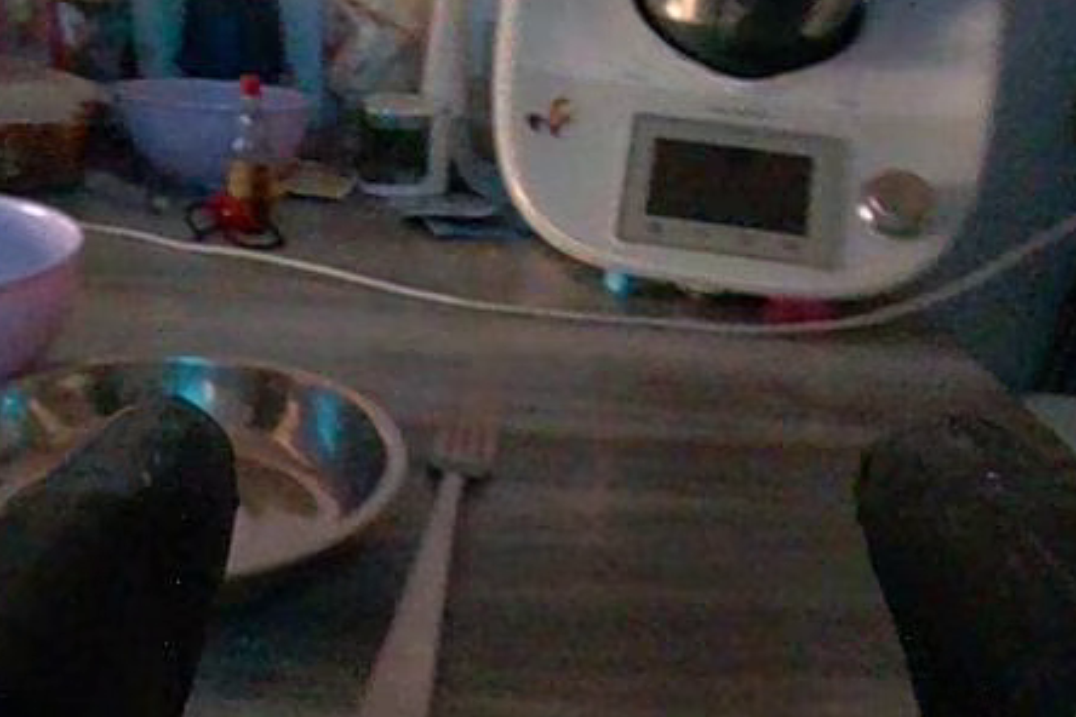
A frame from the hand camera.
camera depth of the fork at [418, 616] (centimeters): 25.5
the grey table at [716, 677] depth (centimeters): 24.5
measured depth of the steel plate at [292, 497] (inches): 11.7
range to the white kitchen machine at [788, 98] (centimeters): 56.0
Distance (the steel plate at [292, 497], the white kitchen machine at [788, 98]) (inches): 15.9
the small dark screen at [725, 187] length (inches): 3.4
